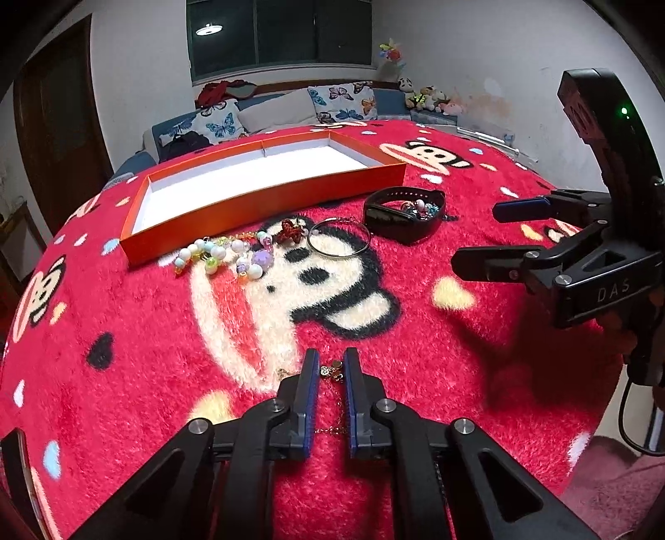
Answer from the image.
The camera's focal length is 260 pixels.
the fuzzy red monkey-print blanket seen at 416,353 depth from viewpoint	149 millimetres
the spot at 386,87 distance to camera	2222 millimetres
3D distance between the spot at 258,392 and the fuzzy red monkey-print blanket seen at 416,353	97 millimetres
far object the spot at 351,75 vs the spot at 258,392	the spot at 351,75
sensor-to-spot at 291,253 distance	215 millimetres
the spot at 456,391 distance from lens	129 millimetres
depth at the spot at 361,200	287 millimetres
